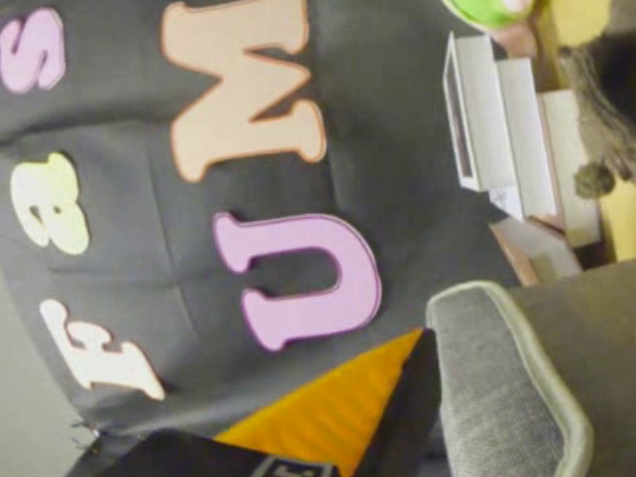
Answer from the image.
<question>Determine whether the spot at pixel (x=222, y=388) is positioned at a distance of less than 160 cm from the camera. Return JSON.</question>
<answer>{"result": true}</answer>
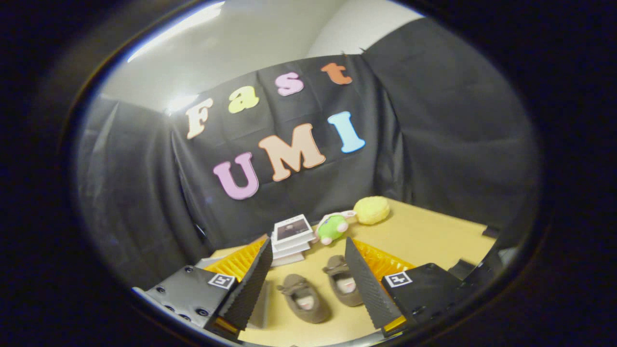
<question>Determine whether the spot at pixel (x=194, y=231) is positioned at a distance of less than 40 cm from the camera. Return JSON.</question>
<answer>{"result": false}</answer>
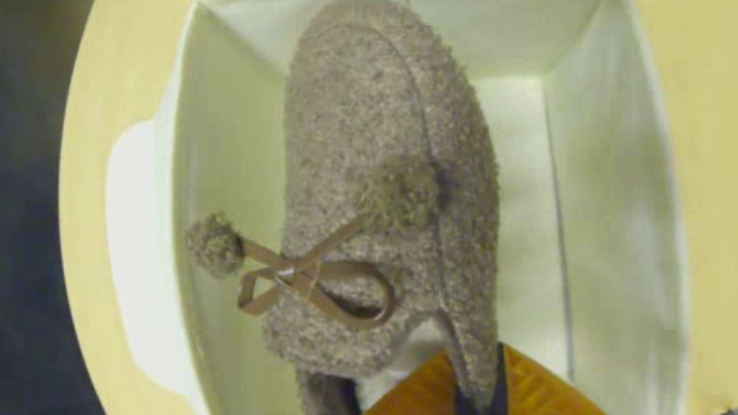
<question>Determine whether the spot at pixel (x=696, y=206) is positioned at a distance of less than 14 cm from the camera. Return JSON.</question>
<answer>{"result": false}</answer>
